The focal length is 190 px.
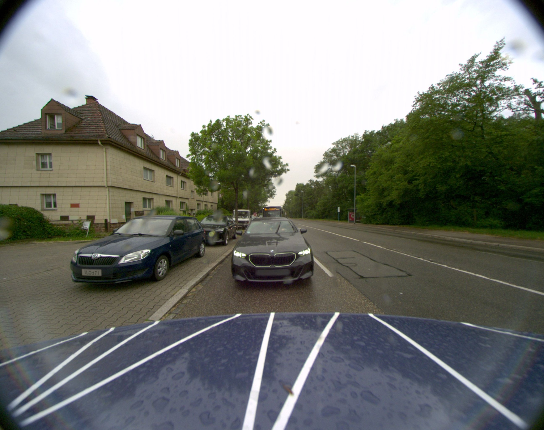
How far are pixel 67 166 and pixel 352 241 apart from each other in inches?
741

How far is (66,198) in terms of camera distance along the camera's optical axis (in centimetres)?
1282

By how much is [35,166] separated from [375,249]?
2106 cm

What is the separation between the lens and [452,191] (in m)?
17.3

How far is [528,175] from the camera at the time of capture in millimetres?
14049

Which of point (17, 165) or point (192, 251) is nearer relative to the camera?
point (192, 251)

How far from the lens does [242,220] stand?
63.2 feet

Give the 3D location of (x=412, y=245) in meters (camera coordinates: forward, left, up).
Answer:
(9.89, -7.21, -1.44)

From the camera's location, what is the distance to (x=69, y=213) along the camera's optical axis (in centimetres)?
1285

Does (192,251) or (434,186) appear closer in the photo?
(192,251)

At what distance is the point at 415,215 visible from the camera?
2351 cm

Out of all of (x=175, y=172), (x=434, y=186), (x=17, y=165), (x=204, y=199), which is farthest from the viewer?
(x=204, y=199)

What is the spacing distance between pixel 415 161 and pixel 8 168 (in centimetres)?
3119

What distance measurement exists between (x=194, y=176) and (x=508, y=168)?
22.1m

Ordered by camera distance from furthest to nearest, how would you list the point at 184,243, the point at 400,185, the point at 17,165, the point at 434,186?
the point at 400,185, the point at 434,186, the point at 17,165, the point at 184,243

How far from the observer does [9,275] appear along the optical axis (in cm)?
501

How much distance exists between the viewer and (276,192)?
4083 centimetres

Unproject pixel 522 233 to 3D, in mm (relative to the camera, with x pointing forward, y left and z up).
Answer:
(11960, -15640, -1030)

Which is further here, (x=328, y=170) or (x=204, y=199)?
(x=328, y=170)

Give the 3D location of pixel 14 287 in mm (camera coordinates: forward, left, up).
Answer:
(4173, 5646, -1528)

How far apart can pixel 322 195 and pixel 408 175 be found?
38.5m

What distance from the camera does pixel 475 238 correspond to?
12.5m

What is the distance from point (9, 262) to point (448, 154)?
23457 millimetres
